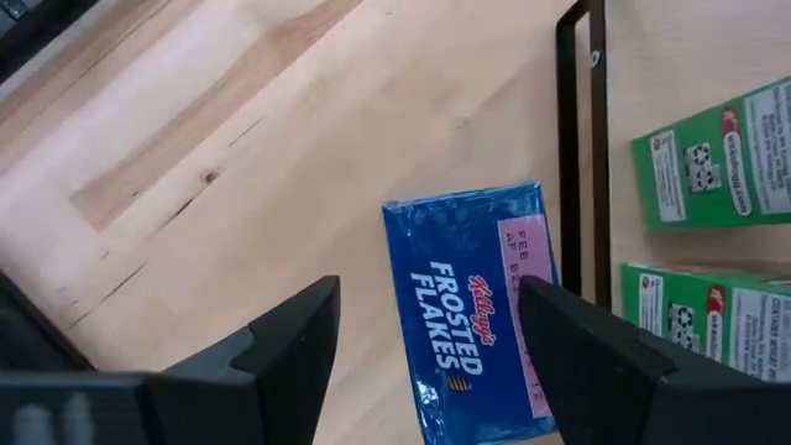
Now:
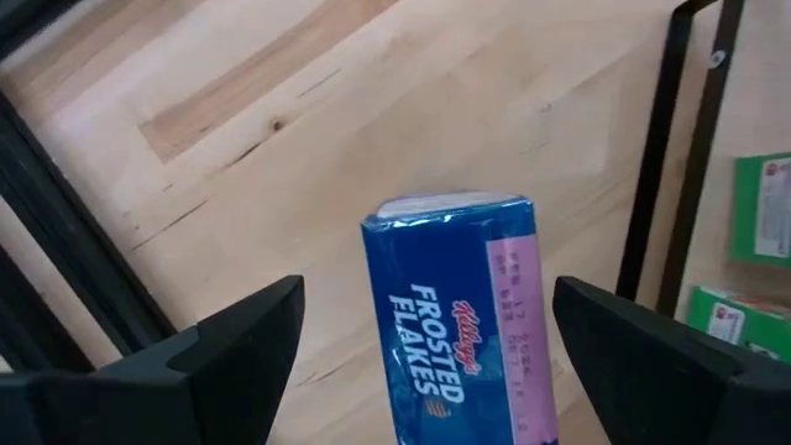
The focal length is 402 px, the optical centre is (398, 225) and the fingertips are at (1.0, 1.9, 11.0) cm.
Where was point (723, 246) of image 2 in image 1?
[637, 223]
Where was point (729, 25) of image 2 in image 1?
[598, 26]
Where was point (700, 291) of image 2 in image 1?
[626, 267]
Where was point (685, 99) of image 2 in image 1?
[582, 102]
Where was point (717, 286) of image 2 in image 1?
[638, 258]
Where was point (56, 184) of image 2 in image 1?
out of view
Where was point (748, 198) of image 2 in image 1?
[646, 174]
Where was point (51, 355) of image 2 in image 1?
out of view
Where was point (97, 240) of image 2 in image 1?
[32, 322]
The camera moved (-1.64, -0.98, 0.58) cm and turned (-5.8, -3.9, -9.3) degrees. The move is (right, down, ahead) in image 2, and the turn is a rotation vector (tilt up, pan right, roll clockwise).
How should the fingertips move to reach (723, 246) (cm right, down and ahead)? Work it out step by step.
Same point in image 1: (637, 223)
Lens distortion: small
Corrected for the turn = (637, 223) rotated by (5.8, 3.9, 9.3) degrees = (676, 224)
Parallax in x = 676 - 723 = -47 px
Pixels from centre = 676 - 398 = 278 px
Depth = (focal length * move right - pixels from centre * move ahead) / parallax = (402 * (-1.64) - 278 * 0.58) / (-47) = (-659.28 - 161.24) / (-47) = -820.52 / (-47) = 17.5 cm
Right of the camera ~ 14.4 cm
Down from the camera ~ 0.9 cm
Offset = (right, down, depth) - fingertips = (14.4, 0.9, 17.5) - (1.0, 1.9, 11.0) = (13.4, -1.0, 6.5) cm
Between the fingers? no
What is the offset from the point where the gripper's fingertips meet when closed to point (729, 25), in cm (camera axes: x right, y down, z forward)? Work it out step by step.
Same point in image 1: (598, 26)
Lens distortion: small
Corrected for the turn = (598, 26) rotated by (5.8, 3.9, 9.3) degrees = (682, 5)
Parallax in x = 682 - 729 = -47 px
Pixels from centre = 682 - 398 = 284 px
Depth = (focal length * move right - pixels from centre * move ahead) / parallax = (402 * (-1.64) - 284 * 0.58) / (-47) = (-659.28 - 164.72) / (-47) = -824 / (-47) = 17.5 cm
Right of the camera ~ 14.6 cm
Down from the camera ~ -8.9 cm
Offset = (right, down, depth) - fingertips = (14.6, -8.9, 17.5) - (1.0, 1.9, 11.0) = (13.6, -10.8, 6.5) cm
Between the fingers? no
